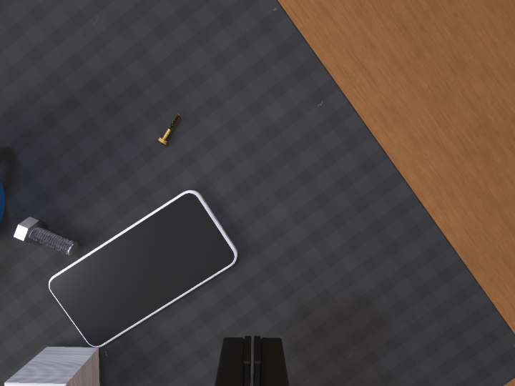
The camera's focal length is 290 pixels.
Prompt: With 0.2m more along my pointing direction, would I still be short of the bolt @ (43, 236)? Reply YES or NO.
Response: NO

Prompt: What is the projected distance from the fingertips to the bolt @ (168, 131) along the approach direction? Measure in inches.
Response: 5.9in

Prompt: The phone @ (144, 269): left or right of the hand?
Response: left

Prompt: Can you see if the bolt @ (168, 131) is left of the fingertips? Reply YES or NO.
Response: YES

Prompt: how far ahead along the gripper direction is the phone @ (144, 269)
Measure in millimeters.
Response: 150mm

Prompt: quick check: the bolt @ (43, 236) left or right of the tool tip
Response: left

